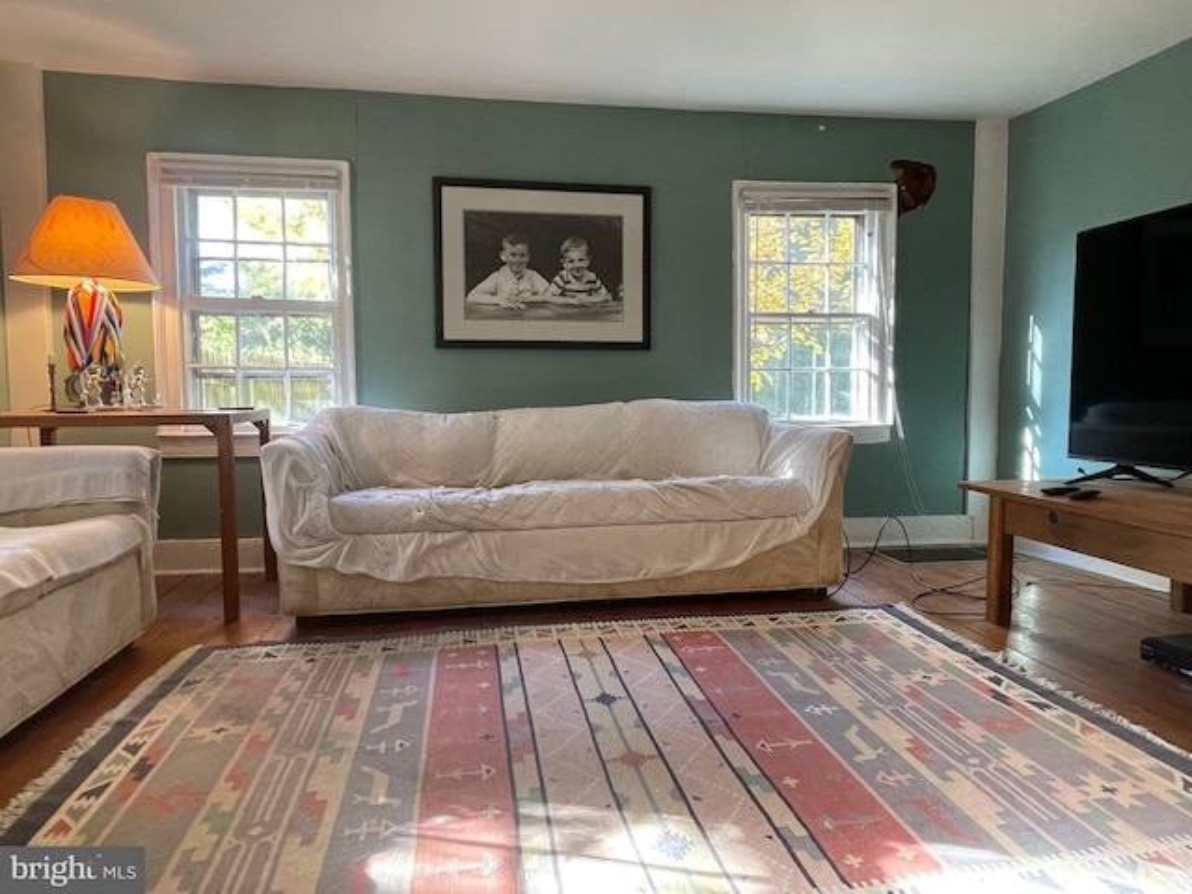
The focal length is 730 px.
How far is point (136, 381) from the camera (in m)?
2.975
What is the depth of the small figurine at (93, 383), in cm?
274.6
